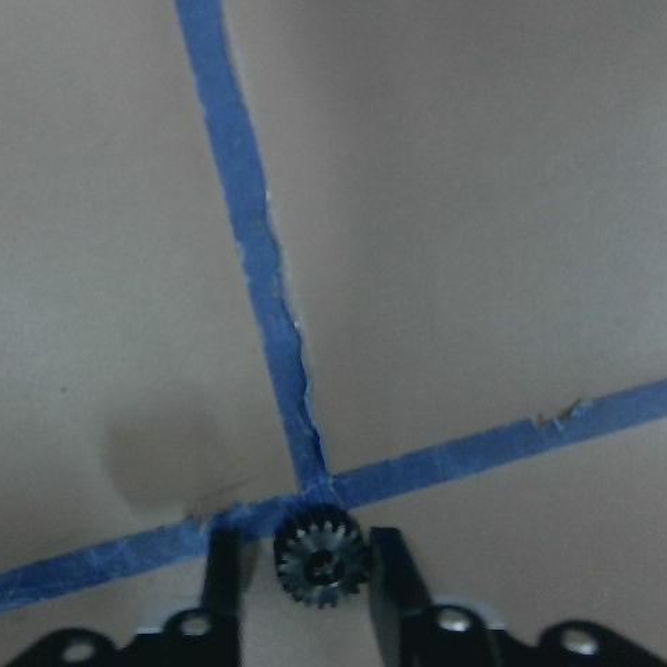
Width across the small black toothed bearing gear at x=321, y=555, please. Answer in m. No need to be exact. Leave out the unit. Answer: 0.02
